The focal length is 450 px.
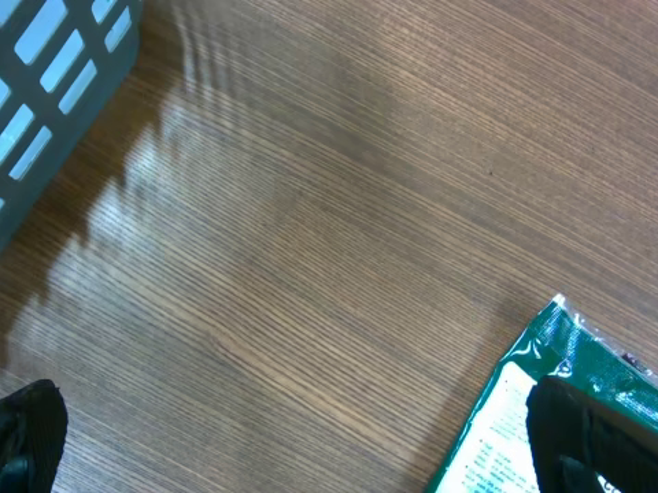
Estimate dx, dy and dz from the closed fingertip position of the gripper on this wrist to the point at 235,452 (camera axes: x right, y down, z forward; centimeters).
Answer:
(-4.1, 7.3, 13.2)

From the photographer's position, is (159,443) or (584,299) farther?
(584,299)

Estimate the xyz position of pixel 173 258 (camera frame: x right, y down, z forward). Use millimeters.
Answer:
(-85, 6, 237)

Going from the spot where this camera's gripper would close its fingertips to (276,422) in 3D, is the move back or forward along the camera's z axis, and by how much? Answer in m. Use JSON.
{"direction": "forward", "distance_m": 0.138}

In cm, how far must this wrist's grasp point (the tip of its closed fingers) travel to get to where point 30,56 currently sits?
15.4

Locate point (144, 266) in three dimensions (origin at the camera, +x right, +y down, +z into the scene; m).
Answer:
(-0.100, 0.011, 0.233)

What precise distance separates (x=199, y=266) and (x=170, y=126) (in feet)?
0.27

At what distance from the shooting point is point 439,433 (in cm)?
24.6

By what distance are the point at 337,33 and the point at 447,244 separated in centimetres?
14.5

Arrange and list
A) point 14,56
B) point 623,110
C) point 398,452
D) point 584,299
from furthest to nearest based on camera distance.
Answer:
point 623,110
point 584,299
point 398,452
point 14,56

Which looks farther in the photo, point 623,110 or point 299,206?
point 623,110

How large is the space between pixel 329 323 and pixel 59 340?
142 millimetres

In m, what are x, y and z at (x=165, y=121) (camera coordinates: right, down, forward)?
(-0.094, -0.072, 0.248)

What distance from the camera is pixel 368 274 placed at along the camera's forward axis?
25.4cm

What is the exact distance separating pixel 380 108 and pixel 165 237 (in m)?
0.15

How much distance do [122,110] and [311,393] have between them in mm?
190

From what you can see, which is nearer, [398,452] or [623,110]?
[398,452]

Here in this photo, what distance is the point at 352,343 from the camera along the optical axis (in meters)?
0.25

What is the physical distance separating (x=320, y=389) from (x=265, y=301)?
0.182 ft

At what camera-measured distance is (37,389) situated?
83 millimetres

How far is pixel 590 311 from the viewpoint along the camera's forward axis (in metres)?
0.27

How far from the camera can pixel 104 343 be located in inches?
8.81

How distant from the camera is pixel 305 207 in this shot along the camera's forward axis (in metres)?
0.25

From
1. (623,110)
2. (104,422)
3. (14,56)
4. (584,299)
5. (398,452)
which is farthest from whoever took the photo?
(623,110)

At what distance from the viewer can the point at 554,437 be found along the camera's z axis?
0.09 meters

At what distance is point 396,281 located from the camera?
25.6 centimetres

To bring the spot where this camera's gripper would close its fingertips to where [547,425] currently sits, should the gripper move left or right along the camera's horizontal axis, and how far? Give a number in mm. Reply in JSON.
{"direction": "right", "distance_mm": 50}
